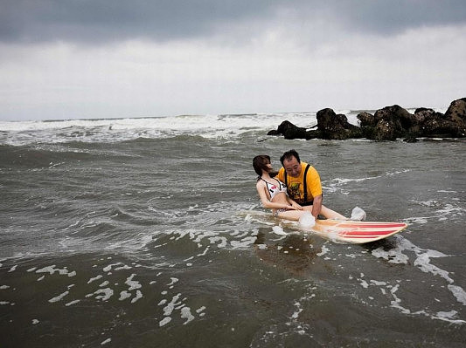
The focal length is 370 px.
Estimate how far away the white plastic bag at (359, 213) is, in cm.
671.5
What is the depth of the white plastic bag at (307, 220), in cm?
665.6
